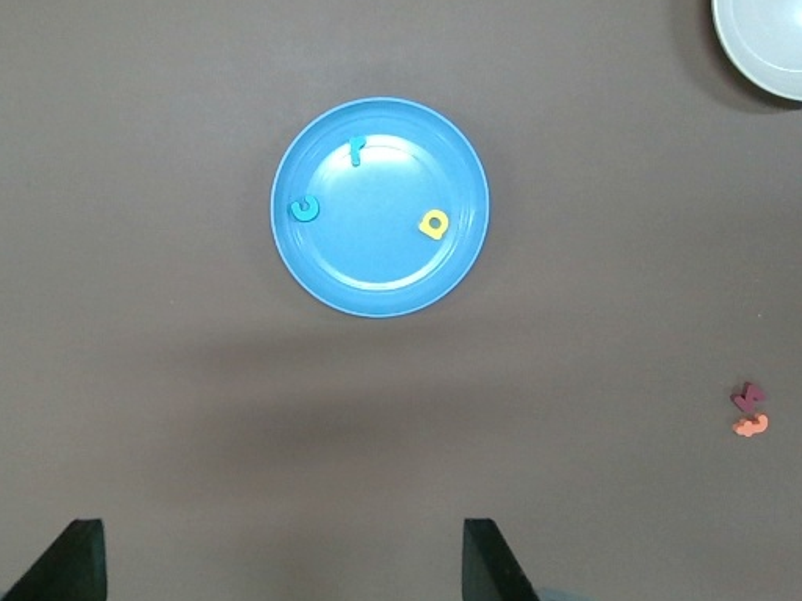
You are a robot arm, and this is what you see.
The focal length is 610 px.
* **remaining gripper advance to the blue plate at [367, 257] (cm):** 41.9
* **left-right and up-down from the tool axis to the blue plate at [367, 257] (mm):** 50 right, then 68 up
